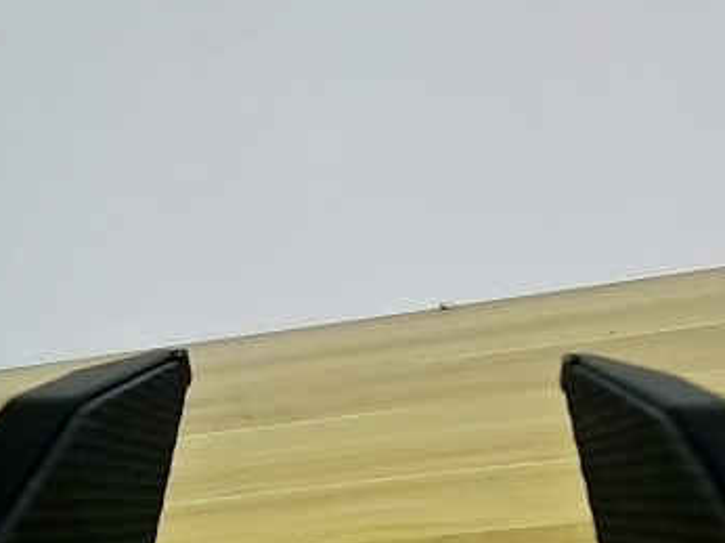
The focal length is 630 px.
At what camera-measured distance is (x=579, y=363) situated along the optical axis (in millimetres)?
96

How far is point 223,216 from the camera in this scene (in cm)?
74.1

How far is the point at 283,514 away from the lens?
13.27 inches

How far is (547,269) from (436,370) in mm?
251

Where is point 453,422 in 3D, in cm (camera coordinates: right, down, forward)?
(6.2, 10.3, 42.5)

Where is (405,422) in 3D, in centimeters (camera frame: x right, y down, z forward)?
(3.0, 10.6, 43.6)

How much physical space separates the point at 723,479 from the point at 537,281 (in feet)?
2.236

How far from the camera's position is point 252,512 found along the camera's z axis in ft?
1.128

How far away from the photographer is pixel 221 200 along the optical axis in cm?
73.7

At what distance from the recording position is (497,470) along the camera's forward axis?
354 millimetres

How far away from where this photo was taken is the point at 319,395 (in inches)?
20.31

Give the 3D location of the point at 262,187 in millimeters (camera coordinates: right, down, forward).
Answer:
(-115, -96, 731)

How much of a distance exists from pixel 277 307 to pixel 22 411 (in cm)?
69.1

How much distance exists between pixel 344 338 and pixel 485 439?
29.9cm

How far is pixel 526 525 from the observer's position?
0.978 feet

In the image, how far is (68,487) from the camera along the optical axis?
6.4 cm
